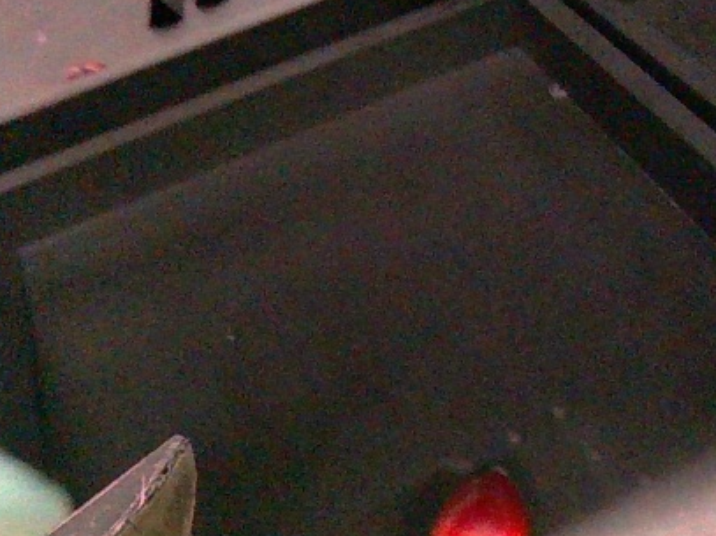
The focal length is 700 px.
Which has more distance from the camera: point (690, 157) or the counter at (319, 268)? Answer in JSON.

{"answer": "counter at (319, 268)"}

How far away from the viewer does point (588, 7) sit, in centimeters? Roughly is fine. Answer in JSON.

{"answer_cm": 71}

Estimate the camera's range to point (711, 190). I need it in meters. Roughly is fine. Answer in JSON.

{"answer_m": 0.55}

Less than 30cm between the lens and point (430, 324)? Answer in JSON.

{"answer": false}

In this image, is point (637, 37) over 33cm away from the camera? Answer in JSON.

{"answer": true}

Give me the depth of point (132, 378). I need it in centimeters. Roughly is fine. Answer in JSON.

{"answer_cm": 61}

